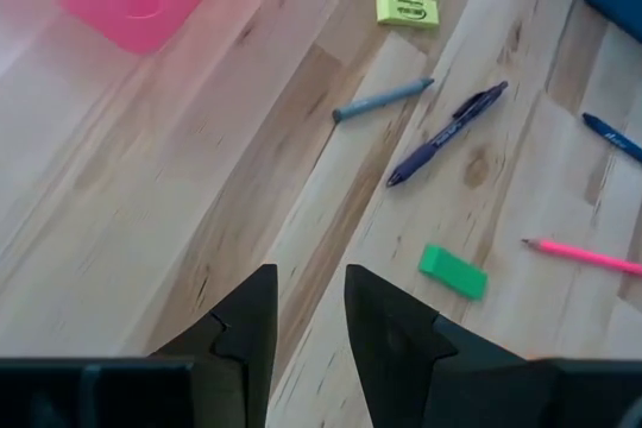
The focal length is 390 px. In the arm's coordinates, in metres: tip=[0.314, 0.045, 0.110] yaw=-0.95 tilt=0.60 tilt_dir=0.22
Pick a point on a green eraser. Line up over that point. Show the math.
Green eraser: at (454, 272)
Where the gripper would land: (244, 289)
Error right in the picture ≈ 0.146 m
Error up in the picture ≈ 0.013 m
Picture right, in the arm's axes = (cos(yaw), sin(yaw)) = (cos(-0.95), sin(-0.95)) = (0.582, -0.813)
Picture up, in the arm's axes = (-sin(yaw), cos(yaw)) = (0.813, 0.582)
Move = error right · picture right + error up · picture up = 0.146 · (0.582, -0.813) + 0.013 · (0.813, 0.582) = (0.096, -0.111) m
Target = tip + move = (0.314, 0.045) + (0.096, -0.111) = (0.410, -0.066) m
Length of the move = √(0.096² + (-0.111)²) = 0.147 m
Lined up before moving (within 0.02 m)? 0.147 ≥ 0.02, so no
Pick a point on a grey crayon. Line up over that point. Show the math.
Grey crayon: at (383, 100)
Where the gripper would land: (244, 289)
Error right in the picture ≈ 0.097 m
Error up in the picture ≈ 0.134 m
Picture right, in the arm's axes = (cos(yaw), sin(yaw)) = (cos(-0.95), sin(-0.95)) = (0.582, -0.813)
Picture up, in the arm's axes = (-sin(yaw), cos(yaw)) = (0.813, 0.582)
Move = error right · picture right + error up · picture up = 0.097 · (0.582, -0.813) + 0.134 · (0.813, 0.582) = (0.165, -0.001) m
Target = tip + move = (0.314, 0.045) + (0.165, -0.001) = (0.479, 0.044) m
Length of the move = √(0.165² + (-0.001)²) = 0.165 m
Lined up before moving (within 0.02 m)? 0.165 ≥ 0.02, so no
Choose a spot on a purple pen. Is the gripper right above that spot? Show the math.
Purple pen: at (445, 136)
Where the gripper would land: (244, 289)
Error right in the picture ≈ 0.142 m
Error up in the picture ≈ 0.110 m
Picture right, in the arm's axes = (cos(yaw), sin(yaw)) = (cos(-0.95), sin(-0.95)) = (0.582, -0.813)
Picture up, in the arm's axes = (-sin(yaw), cos(yaw)) = (0.813, 0.582)
Move = error right · picture right + error up · picture up = 0.142 · (0.582, -0.813) + 0.110 · (0.813, 0.582) = (0.172, -0.051) m
Target = tip + move = (0.314, 0.045) + (0.172, -0.051) = (0.486, -0.006) m
Length of the move = √(0.172² + (-0.051)²) = 0.179 m
Lined up (within 0.02 m)? 0.179 ≥ 0.02, so no
